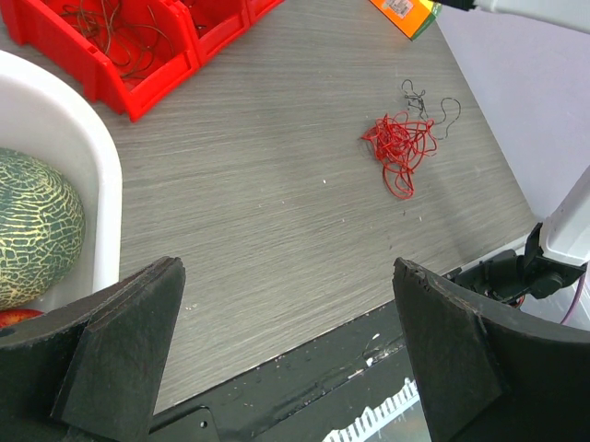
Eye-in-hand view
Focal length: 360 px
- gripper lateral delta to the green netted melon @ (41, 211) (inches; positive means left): 6.6
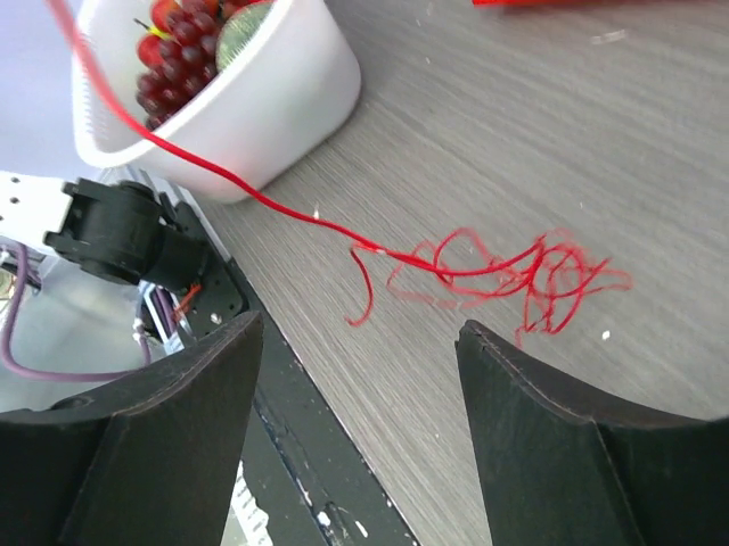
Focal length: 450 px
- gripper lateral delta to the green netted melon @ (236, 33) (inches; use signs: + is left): 4.5
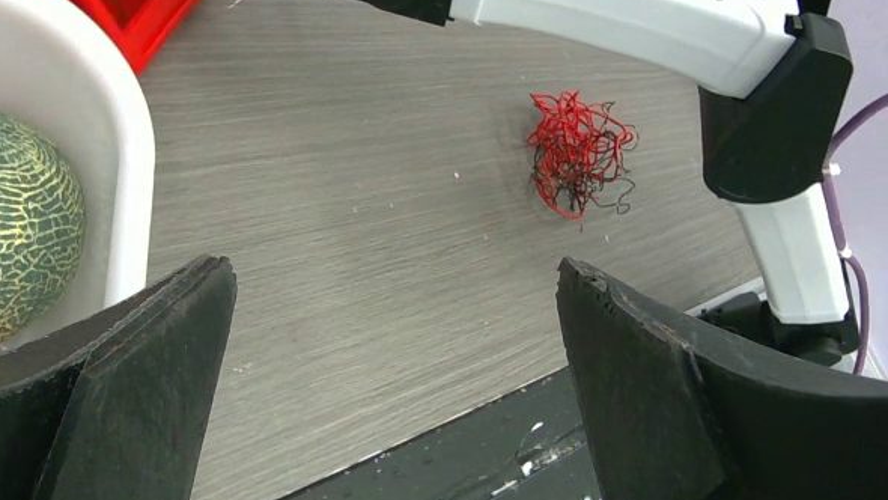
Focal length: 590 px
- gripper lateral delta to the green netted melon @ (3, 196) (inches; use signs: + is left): 6.5
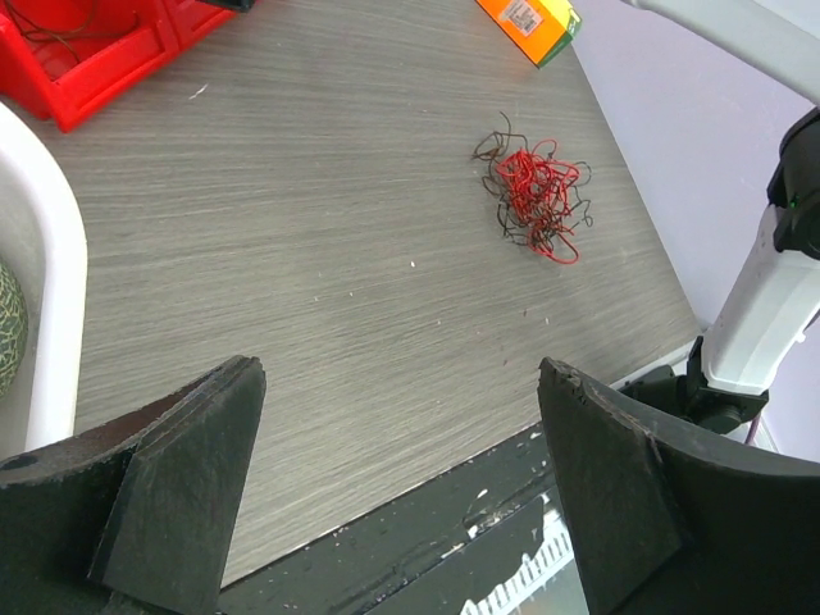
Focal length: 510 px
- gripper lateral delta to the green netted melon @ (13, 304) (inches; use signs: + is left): 7.0
